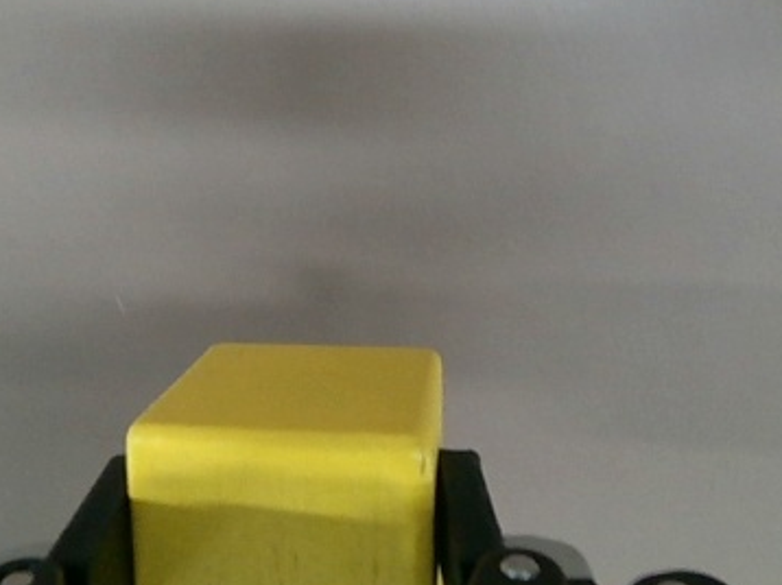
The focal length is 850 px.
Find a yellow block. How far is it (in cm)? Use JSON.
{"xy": [282, 466], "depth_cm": 13.5}
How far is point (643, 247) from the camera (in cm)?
25.8
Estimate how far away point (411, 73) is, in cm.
25.2
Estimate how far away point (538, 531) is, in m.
0.285
